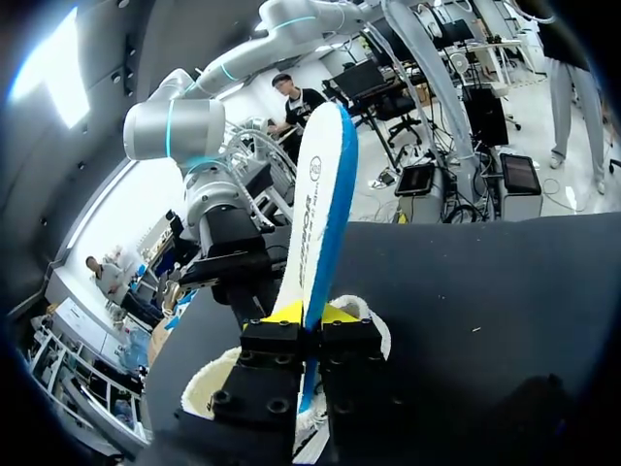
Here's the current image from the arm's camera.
[request] Depth of the insole @ <320, 205> from the viewer? Round it. Write numbers in words.
[reply] Eight centimetres
[request] Depth of the spot at pixel <231, 211> from the viewer? Round it. Write numbers in words.
[reply] Twenty-four centimetres
[request] Depth of the spot at pixel <251, 232> from the viewer? Round it. Write numbers in words.
[reply] Twenty-two centimetres
[request] Depth of the spot at pixel <198, 156> from the viewer? Round it. Write numbers in words.
[reply] Twenty-seven centimetres
